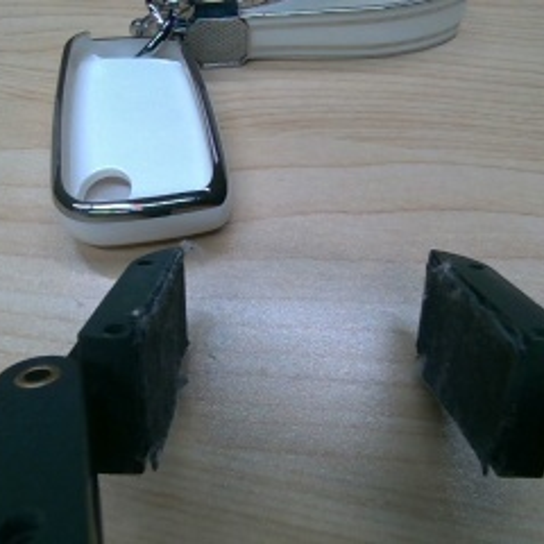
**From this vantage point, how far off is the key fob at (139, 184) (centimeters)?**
11.5 centimeters.

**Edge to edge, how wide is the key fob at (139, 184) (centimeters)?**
4.0 centimeters.

